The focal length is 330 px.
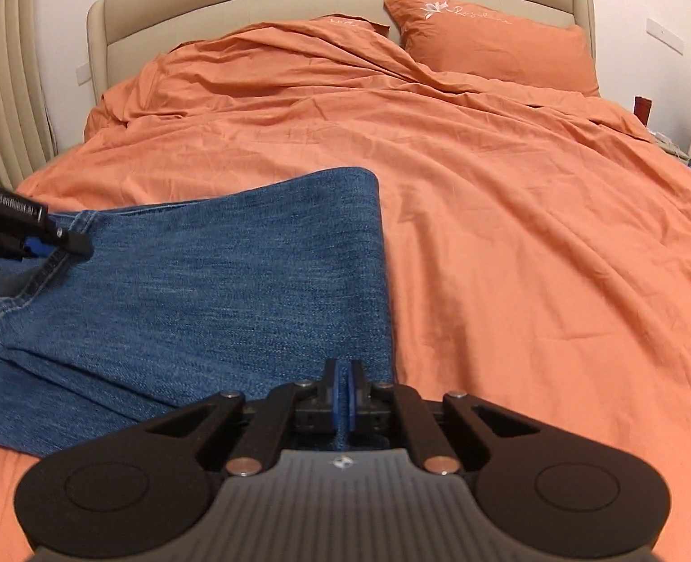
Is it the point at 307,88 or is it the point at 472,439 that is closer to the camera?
the point at 472,439

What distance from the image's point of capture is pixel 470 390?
0.142 meters

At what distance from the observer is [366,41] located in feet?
2.077

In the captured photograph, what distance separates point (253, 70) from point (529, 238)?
70.0 centimetres

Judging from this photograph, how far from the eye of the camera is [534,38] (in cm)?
65.6

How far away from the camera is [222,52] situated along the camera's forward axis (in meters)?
0.655

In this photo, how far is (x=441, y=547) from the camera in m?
0.035

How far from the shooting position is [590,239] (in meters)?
0.223

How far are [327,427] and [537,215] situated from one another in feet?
0.817

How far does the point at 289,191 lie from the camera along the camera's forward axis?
0.218m

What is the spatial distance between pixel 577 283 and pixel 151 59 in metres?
1.316

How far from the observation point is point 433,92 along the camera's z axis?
1.817 feet

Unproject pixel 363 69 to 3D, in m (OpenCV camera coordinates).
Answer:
(0.038, -0.460, 0.628)

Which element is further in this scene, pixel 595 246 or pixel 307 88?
pixel 307 88

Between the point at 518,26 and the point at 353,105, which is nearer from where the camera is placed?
the point at 353,105

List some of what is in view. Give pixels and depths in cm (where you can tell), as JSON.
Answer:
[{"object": "beige headboard", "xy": [213, 12]}, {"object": "jeans", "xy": [213, 265]}, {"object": "orange duvet", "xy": [505, 210], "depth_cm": 26.2}, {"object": "wall panel", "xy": [11, 98]}]

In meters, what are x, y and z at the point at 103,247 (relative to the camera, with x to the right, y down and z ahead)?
(-0.185, -0.027, 0.208)
